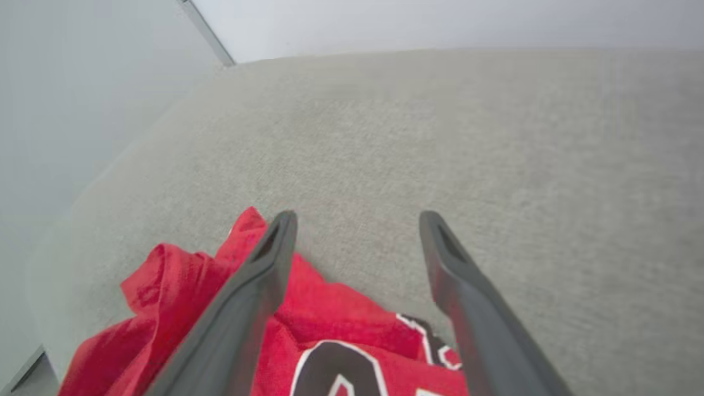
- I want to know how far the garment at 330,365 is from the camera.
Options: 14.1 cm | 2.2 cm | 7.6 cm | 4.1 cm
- 14.1 cm
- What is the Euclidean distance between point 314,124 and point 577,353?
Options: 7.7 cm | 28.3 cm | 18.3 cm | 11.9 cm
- 28.3 cm
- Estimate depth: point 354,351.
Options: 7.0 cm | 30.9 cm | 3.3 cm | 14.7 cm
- 14.7 cm
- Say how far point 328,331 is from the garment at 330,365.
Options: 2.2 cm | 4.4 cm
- 2.2 cm
